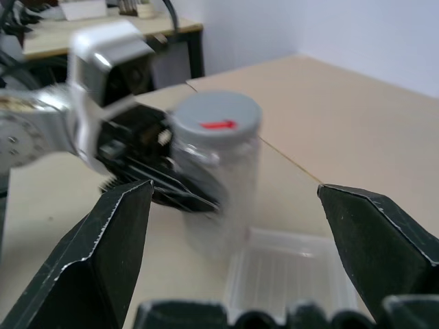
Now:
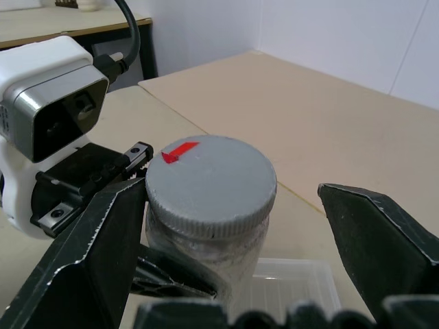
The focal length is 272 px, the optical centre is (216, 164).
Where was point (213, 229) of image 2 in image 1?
moved
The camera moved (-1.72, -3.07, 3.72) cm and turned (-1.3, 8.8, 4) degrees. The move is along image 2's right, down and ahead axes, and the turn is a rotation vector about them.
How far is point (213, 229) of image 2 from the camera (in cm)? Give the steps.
Same point in image 1: it moved, so can't triangulate
Depth by eye ≈ 8.7 cm
